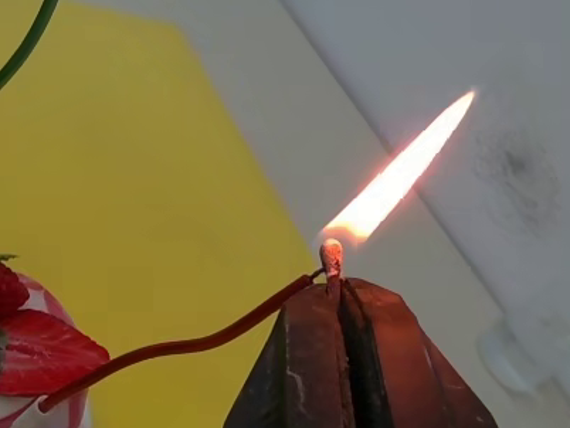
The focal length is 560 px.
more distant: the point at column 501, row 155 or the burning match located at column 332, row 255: the point at column 501, row 155
